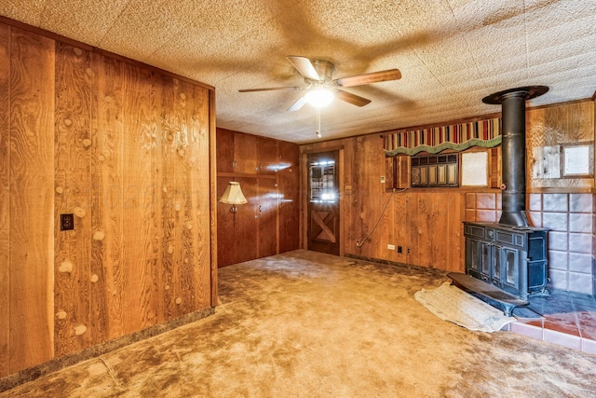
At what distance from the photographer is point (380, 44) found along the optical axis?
7.03 ft

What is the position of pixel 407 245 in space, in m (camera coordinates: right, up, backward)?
(1.95, -0.83, -4.91)

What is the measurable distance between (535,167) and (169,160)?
4520 mm

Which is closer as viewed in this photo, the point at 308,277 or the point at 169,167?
the point at 169,167

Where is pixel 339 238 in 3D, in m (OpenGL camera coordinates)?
(0.88, -0.83, -5.87)

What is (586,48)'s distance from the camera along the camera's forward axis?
86.5 inches

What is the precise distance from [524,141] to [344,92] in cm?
231

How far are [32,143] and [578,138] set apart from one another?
18.3 ft

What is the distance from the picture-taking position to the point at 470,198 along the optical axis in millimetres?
4227

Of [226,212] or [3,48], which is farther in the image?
[226,212]

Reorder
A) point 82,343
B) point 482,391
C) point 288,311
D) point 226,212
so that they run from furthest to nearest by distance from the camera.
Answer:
point 226,212
point 288,311
point 82,343
point 482,391

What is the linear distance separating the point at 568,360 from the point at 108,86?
169 inches

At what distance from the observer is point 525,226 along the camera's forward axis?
3154 mm

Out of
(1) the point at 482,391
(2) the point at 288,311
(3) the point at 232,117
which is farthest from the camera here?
(3) the point at 232,117

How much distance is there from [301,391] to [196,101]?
108 inches

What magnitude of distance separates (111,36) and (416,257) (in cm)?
495

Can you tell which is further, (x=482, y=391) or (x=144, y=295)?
(x=144, y=295)

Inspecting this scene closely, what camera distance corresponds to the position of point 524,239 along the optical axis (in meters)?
2.93

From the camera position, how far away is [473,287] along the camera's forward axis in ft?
10.9

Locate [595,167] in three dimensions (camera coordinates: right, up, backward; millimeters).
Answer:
(3541, 377, -3285)

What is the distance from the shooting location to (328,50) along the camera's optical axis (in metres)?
2.22

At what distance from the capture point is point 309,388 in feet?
6.12

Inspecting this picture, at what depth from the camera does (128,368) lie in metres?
2.09
